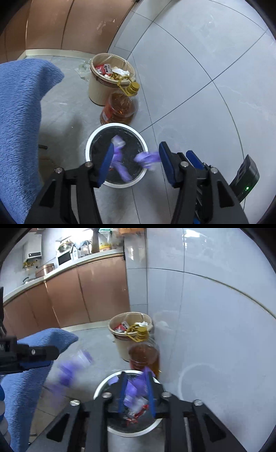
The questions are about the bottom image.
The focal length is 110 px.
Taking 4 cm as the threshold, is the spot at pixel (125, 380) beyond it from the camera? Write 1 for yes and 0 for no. 1
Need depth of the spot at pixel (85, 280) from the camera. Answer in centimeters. 75.4 cm.
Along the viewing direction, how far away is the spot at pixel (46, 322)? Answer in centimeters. 80.9 cm.
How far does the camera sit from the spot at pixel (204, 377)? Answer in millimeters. 146 mm.
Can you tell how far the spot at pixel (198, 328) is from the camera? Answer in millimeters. 159 mm.
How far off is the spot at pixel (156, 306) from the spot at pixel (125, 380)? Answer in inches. 18.5 in.
